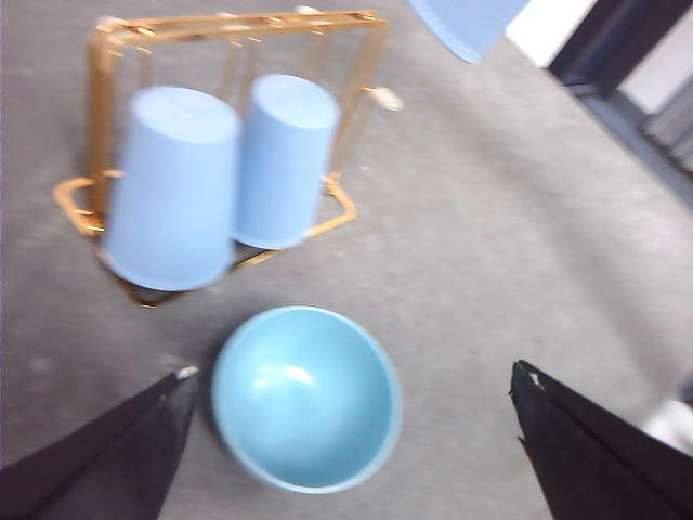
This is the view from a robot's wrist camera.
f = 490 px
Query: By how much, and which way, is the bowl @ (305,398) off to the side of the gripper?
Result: Left: 0.036 m.
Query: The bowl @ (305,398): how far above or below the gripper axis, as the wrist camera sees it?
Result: Down: 0.145 m.
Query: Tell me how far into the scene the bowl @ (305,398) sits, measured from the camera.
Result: Around 0.353 m.
